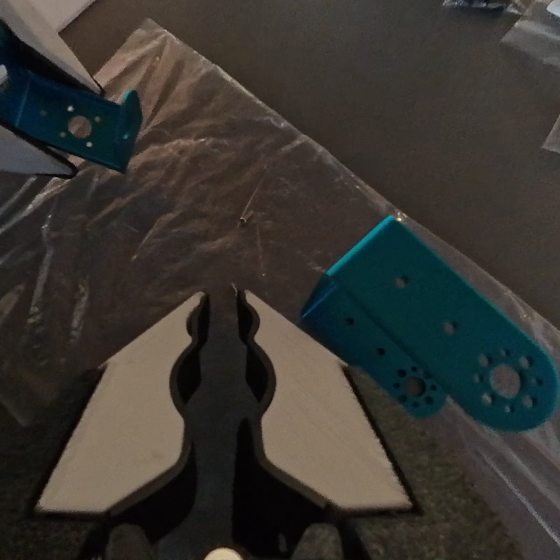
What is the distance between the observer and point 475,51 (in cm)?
20.4

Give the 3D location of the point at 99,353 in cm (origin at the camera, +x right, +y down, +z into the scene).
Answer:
(-7.7, 3.2, 14.6)

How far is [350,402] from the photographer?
0.084 meters

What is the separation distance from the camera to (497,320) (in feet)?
0.349

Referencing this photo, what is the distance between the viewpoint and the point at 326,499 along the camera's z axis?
6.1 cm

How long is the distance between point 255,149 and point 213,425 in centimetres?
12.4

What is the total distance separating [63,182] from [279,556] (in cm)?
18.4

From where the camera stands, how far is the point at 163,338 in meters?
0.101

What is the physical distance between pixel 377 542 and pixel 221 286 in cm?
11.8

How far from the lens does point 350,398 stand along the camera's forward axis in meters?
0.085

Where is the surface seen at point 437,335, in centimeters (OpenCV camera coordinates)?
(4.1, 1.6, 10.4)

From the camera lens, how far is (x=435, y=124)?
0.191 m

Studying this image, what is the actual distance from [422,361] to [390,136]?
12.1cm

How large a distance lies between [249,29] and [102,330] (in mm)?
160

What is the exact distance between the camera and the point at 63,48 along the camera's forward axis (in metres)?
0.135

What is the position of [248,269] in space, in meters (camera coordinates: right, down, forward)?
(-0.014, -0.003, 0.163)

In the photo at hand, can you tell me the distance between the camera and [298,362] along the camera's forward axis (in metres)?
0.096
